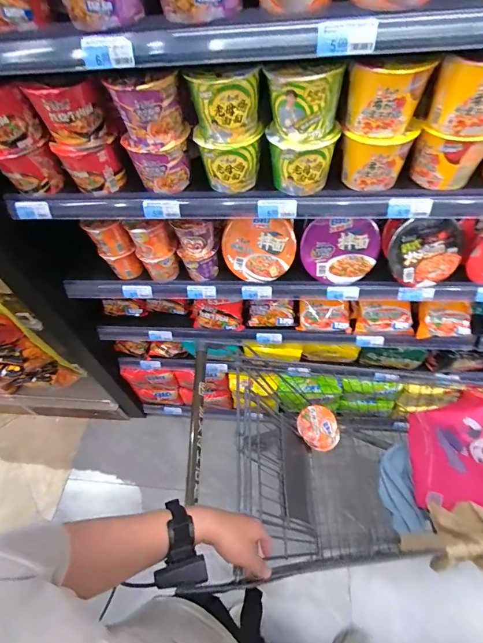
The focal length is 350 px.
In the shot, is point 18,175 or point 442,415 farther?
point 442,415

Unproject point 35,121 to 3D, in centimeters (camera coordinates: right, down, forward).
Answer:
(-38.9, -37.8, 65.4)

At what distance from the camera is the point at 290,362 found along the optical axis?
3.898ft

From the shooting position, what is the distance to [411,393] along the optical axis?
1.249 meters

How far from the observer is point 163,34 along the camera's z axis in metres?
0.511

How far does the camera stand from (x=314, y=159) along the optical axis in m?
0.621

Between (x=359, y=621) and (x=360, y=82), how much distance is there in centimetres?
155.6

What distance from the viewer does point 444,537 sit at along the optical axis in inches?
31.56

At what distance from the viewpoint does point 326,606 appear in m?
1.208

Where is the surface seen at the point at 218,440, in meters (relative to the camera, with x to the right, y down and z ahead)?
(-0.097, 0.509, 1.476)

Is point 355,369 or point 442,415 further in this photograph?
point 355,369

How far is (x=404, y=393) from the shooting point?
1272 millimetres

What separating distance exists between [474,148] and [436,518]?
824 mm

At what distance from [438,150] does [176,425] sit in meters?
1.374

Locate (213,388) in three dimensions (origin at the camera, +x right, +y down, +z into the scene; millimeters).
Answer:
(-112, 268, 1389)

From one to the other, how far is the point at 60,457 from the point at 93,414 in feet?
1.208

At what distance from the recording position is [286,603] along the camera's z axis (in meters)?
1.208

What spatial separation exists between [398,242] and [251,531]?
0.680m

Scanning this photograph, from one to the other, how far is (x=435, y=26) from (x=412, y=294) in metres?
0.549

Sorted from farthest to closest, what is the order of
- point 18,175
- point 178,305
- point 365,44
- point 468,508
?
point 178,305
point 468,508
point 18,175
point 365,44

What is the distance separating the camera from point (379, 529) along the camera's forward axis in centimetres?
104.9

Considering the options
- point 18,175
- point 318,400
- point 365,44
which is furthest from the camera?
point 318,400

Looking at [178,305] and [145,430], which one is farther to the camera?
[145,430]
